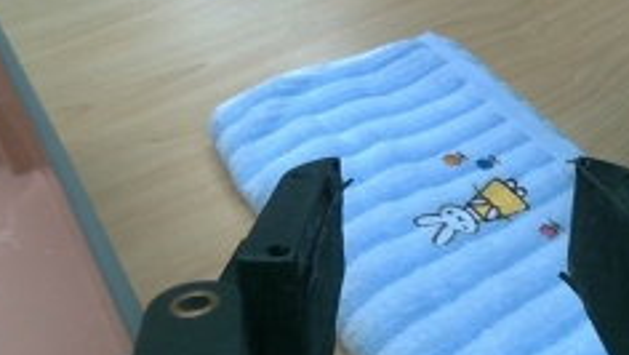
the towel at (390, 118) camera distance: 30.7 cm
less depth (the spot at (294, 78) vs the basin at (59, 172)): the basin at (59, 172)
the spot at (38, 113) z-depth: 20.2 cm
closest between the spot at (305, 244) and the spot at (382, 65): the spot at (305, 244)
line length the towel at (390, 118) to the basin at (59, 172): 17.3 cm
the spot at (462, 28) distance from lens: 39.7 cm
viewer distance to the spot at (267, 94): 31.1 cm
